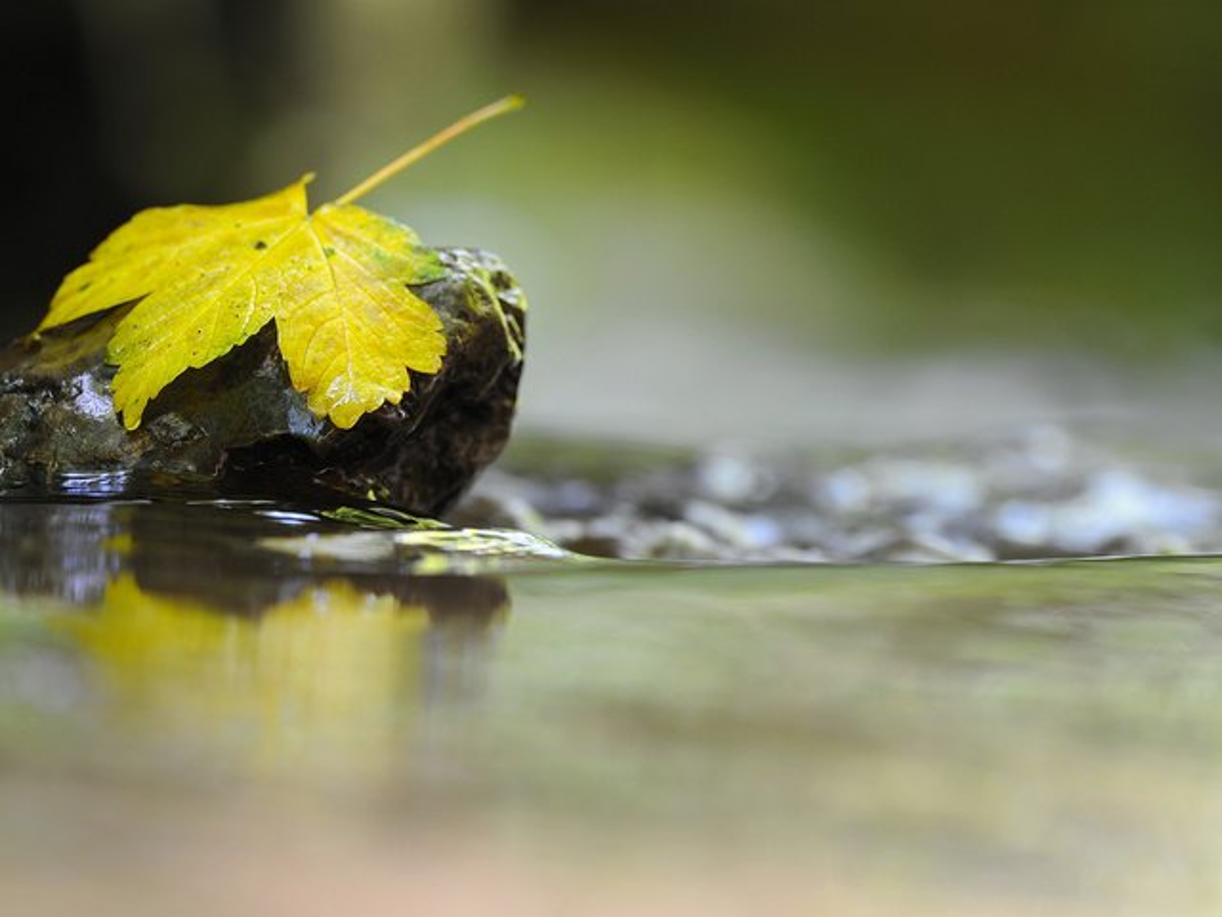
[INFO] farther object (the yellow maple leaf | the leaf stem): the leaf stem
